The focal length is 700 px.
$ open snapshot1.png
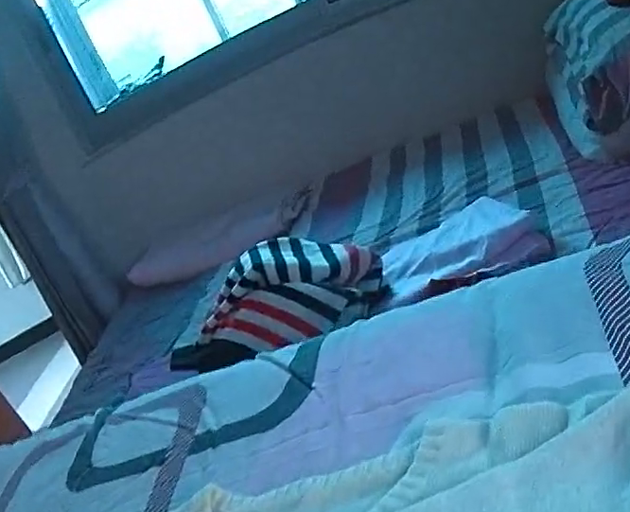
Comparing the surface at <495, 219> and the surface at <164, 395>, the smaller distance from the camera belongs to the surface at <164, 395>.
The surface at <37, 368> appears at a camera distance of 3.7 m.
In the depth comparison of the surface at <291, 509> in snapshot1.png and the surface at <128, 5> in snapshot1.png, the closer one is the surface at <291, 509> in snapshot1.png.
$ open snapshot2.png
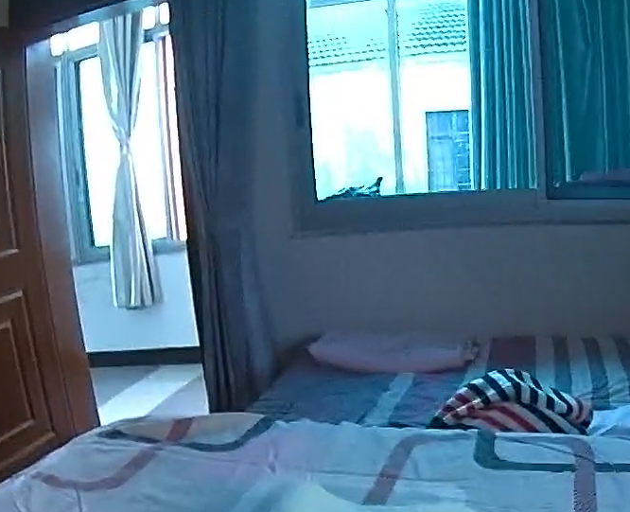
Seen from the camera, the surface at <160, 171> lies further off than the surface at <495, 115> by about 1.8 m.
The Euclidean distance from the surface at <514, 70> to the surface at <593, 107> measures 0.3 m.
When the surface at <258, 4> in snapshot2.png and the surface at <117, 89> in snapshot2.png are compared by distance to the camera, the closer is the surface at <258, 4> in snapshot2.png.
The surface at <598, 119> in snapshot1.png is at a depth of 1.3 m.
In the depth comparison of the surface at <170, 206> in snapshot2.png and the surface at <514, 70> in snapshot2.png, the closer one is the surface at <514, 70> in snapshot2.png.
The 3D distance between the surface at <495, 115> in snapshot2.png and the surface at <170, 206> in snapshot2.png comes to 2.3 m.
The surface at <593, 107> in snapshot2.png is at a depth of 2.3 m.
